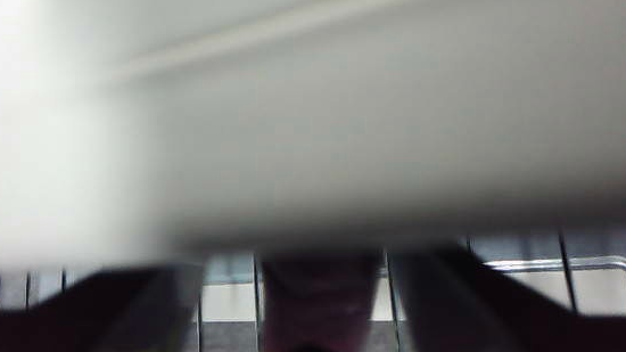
Q: how far is the hand from the purple eggplant at pixel (316, 314) at the finger tips
Reply in plain English.
A: The gap between the jaw tips and the purple eggplant at pixel (316, 314) is about 50 mm.
